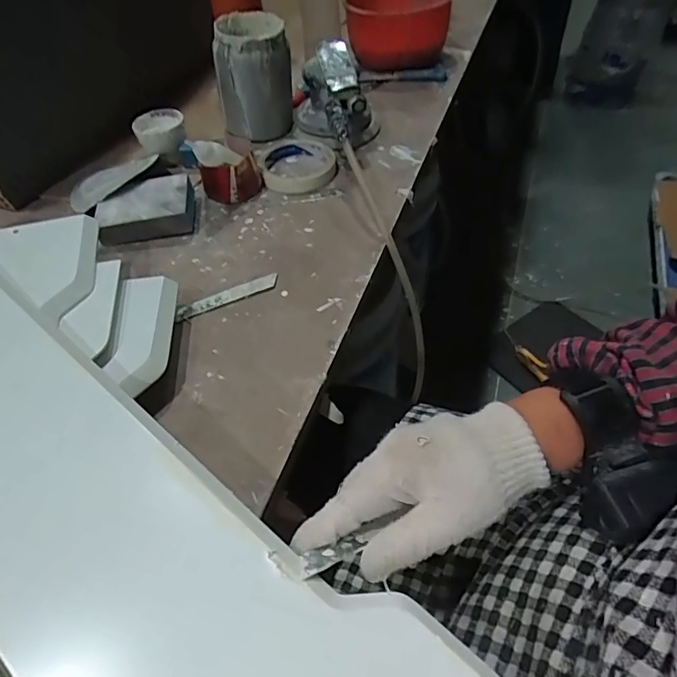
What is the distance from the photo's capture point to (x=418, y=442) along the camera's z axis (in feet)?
0.93

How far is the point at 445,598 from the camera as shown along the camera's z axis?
357 mm

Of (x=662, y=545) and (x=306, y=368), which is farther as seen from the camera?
(x=306, y=368)

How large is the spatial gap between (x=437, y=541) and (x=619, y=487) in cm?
10.4

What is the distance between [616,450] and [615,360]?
55mm

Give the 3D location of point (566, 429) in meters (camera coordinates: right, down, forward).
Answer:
(0.135, 0.054, 0.286)

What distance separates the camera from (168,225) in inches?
20.27

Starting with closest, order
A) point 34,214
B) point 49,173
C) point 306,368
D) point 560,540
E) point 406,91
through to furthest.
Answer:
point 560,540 → point 306,368 → point 34,214 → point 406,91 → point 49,173

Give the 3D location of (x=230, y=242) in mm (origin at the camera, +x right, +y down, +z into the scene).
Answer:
(-115, -102, 515)

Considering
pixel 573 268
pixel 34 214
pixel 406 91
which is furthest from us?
pixel 573 268

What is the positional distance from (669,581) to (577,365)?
14.4cm

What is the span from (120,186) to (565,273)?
164.3 cm

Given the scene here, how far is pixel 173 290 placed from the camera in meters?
0.43

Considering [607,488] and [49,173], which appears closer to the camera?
[607,488]

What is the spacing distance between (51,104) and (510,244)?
1.48 metres

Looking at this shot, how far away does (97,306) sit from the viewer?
15.50 inches

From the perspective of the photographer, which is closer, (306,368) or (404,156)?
(306,368)

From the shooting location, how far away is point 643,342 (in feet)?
1.03

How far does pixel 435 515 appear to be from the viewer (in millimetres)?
270

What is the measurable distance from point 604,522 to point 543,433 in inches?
2.18

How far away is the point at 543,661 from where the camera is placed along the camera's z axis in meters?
0.25

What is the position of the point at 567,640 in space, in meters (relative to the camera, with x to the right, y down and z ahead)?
(0.117, 0.154, 0.247)

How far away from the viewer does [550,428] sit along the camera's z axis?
0.29 meters
